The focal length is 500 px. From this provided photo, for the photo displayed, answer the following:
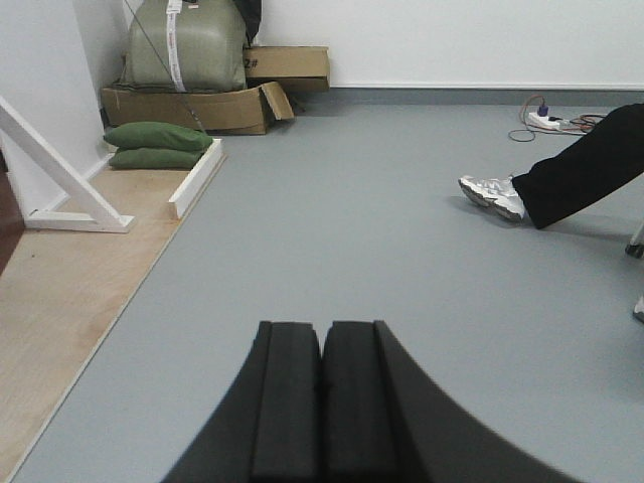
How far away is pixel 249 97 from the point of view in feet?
8.594

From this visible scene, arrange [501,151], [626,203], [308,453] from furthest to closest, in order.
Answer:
[501,151] → [626,203] → [308,453]

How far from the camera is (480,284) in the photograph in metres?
1.587

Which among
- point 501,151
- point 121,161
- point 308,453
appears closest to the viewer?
point 308,453

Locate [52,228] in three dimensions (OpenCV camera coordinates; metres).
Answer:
(-1.006, 0.013, 1.894)

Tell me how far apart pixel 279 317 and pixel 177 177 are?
43.98 inches

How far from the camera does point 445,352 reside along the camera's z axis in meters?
1.341

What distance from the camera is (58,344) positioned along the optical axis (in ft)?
4.520

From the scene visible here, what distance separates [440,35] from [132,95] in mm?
1749

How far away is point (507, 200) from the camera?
1.873m

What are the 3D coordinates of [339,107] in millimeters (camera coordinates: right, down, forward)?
(117, -739, 3127)

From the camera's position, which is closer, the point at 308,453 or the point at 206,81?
the point at 308,453

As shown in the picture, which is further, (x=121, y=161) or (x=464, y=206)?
(x=121, y=161)

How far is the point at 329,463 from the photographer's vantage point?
9.6 centimetres

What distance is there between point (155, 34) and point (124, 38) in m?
0.624

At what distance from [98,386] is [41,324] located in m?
0.332

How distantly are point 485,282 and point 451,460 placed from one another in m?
1.600

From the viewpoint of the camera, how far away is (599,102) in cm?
301.4

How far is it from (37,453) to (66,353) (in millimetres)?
295

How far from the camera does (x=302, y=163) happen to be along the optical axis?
2411mm

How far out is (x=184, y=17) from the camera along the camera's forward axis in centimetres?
256.7

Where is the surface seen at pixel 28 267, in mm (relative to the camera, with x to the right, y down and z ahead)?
(-977, 140, 1689)

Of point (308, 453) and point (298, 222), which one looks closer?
point (308, 453)
